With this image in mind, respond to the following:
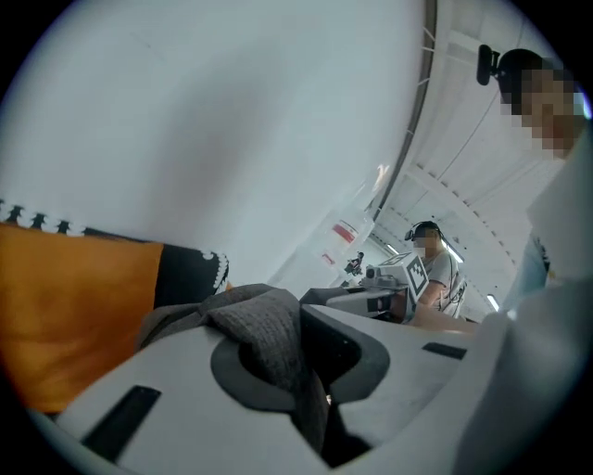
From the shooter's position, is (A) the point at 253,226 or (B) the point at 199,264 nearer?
(B) the point at 199,264

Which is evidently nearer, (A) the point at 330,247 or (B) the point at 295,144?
(B) the point at 295,144

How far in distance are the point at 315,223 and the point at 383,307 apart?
0.928 meters

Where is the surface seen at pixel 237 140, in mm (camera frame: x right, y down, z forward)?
(-155, -258, 312)

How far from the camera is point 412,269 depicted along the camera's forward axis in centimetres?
17.9

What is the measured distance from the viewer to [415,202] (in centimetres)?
249.1

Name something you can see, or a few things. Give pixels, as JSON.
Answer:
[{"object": "wall", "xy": [232, 111]}]

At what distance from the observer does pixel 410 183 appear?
2184mm

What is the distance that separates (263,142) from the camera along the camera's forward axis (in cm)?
36.7

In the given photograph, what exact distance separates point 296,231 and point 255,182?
0.518m

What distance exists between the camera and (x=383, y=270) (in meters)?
0.221

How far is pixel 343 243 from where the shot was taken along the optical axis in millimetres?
1004

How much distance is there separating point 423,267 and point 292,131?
0.517 m

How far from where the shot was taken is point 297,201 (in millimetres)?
713

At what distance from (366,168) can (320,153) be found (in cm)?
77.3

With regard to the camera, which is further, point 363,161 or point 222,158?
point 363,161

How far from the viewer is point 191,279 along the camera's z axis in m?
0.386

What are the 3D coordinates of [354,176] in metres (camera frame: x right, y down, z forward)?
(0.468, -0.493, 1.029)
